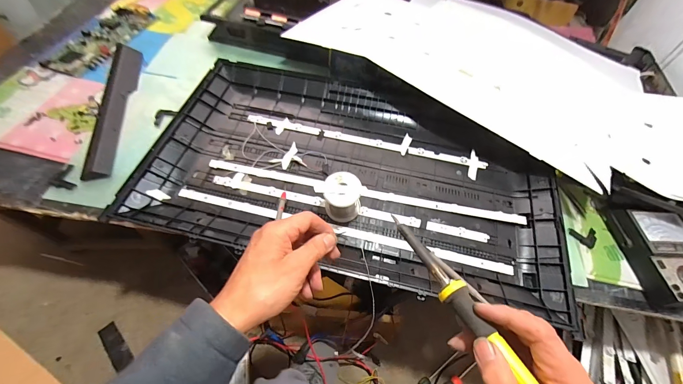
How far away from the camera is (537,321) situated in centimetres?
23.3

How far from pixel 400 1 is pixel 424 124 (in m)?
0.43

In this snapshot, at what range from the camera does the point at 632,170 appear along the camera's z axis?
0.64 metres

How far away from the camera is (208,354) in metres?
0.23

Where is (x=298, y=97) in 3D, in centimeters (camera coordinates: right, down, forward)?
(-9.5, -20.9, 66.2)

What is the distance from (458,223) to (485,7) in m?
0.72

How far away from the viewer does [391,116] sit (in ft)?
2.08

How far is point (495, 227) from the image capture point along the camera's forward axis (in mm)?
518

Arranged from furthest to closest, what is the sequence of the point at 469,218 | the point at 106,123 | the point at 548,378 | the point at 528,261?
the point at 106,123
the point at 469,218
the point at 528,261
the point at 548,378

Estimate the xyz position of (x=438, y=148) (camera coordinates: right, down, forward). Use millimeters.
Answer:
(196, -88, 606)

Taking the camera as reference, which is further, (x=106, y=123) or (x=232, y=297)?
(x=106, y=123)

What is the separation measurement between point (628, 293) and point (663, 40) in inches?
31.30

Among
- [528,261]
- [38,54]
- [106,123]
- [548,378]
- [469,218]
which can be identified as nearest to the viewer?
[548,378]

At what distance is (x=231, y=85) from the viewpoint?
66.2 cm

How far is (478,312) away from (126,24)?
3.292 feet

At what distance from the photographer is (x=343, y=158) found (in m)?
0.59

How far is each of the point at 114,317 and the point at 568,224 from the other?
0.97 meters

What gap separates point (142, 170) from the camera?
0.52 m

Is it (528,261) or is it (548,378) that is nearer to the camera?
(548,378)

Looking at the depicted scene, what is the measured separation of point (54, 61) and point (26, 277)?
506 millimetres

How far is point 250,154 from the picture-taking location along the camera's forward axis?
1.918ft

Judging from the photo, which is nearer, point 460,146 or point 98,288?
point 460,146

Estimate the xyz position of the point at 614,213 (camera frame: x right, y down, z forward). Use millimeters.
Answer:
(512, 41, 560)
